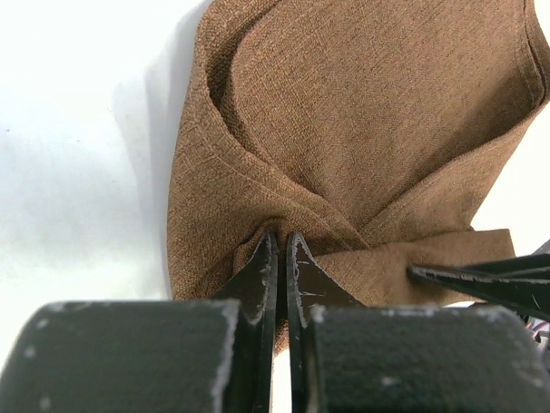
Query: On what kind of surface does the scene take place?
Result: The scene takes place on a plain white surface.
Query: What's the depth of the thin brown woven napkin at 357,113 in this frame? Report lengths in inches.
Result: 6.4 inches.
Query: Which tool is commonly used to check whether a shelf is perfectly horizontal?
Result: A spirit level
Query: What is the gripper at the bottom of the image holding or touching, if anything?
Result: A brown cloth
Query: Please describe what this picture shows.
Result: A dark gripper at the bottom of the view is pinching a folded brown cloth on a white surface, while another dark gripper-like tool reaches in from the right.
